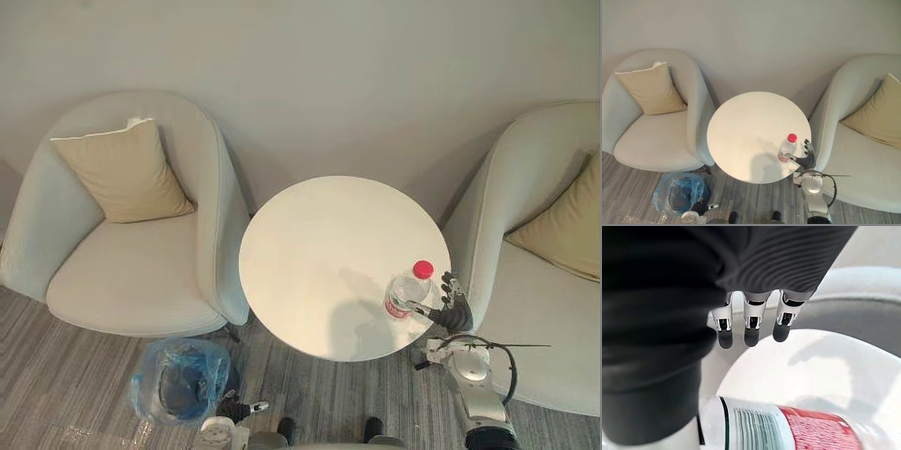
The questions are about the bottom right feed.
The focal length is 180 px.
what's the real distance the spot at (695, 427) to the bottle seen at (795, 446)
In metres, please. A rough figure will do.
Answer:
0.06 metres
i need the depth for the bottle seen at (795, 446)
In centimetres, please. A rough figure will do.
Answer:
10 centimetres
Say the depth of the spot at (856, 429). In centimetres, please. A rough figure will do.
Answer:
14 centimetres
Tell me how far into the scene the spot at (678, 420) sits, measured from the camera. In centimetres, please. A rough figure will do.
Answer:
6 centimetres
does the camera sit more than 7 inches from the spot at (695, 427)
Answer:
no
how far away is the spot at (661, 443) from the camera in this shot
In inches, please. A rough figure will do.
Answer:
2 inches
